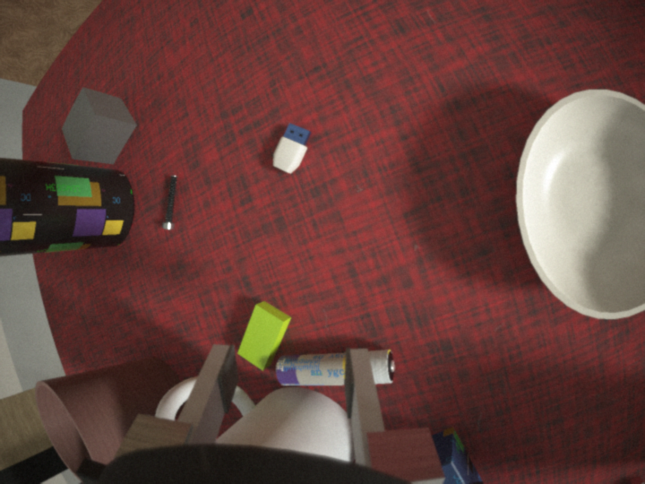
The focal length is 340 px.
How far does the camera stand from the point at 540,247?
134 mm

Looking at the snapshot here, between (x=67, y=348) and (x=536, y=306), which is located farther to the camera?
(x=67, y=348)

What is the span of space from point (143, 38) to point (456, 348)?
0.34 m

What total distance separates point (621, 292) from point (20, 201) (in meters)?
0.33

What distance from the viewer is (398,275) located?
0.568 feet

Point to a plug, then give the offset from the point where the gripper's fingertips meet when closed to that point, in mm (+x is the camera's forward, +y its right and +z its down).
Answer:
(291, 148), offset (67, -6, -96)

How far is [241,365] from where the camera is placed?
21.2cm

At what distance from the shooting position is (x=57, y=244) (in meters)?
0.18

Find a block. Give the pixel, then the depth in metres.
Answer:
(263, 334), 0.192 metres

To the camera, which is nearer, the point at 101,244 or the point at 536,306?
the point at 536,306

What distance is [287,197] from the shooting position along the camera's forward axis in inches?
7.59

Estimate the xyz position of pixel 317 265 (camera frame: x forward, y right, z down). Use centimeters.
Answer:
(18.8, -0.3, 1.3)

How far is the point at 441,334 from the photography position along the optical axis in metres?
0.17

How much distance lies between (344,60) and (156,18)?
0.20m

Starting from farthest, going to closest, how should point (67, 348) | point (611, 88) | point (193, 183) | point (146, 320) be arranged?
1. point (67, 348)
2. point (146, 320)
3. point (193, 183)
4. point (611, 88)

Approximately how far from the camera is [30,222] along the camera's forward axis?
153 mm

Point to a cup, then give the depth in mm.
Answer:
(100, 407), 159 mm

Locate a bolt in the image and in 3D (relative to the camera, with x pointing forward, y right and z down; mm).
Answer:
(170, 205), at (218, -107, -25)

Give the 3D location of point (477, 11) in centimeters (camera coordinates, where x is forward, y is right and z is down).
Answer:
(14.6, 8.9, -13.3)

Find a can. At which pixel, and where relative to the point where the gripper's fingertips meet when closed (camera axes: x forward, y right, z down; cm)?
(62, 207), offset (5.9, -16.0, -6.7)

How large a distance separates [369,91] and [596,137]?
0.415ft

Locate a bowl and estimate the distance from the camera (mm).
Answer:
(588,203), 132 mm

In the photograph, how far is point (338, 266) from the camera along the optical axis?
184 millimetres
